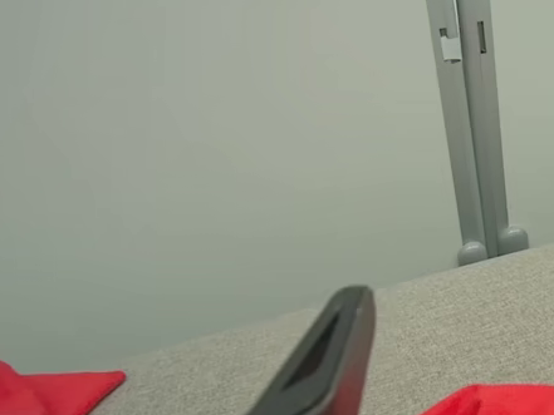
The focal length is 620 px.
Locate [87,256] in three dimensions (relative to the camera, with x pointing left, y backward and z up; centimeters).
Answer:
(16.5, -62.6, -4.7)

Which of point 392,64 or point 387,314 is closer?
point 387,314

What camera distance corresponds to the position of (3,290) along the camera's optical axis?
2.028 feet

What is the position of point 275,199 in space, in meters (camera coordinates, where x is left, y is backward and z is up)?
(0.000, -0.652, 0.007)

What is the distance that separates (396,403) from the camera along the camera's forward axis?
11.66 inches

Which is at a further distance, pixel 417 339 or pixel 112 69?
pixel 112 69

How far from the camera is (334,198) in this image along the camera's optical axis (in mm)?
665

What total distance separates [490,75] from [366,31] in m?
0.154

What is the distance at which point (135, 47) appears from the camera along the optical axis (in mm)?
582

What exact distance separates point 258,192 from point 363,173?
0.362 ft

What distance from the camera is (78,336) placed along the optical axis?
64.8 centimetres

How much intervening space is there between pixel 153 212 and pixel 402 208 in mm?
252

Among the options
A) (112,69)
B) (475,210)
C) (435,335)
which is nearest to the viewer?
(435,335)

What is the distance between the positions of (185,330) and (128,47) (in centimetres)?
27.5

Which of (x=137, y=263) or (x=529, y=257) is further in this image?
(x=137, y=263)

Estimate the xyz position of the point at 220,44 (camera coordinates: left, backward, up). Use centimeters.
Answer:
(4.5, -59.6, 14.2)

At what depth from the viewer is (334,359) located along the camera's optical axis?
0.302 feet

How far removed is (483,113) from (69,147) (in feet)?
1.335

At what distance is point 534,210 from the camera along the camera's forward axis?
72.8 centimetres

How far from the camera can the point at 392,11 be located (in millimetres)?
617

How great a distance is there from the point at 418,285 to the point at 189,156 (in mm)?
285

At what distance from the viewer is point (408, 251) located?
705 millimetres

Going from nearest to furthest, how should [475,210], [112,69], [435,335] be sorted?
[435,335] < [112,69] < [475,210]
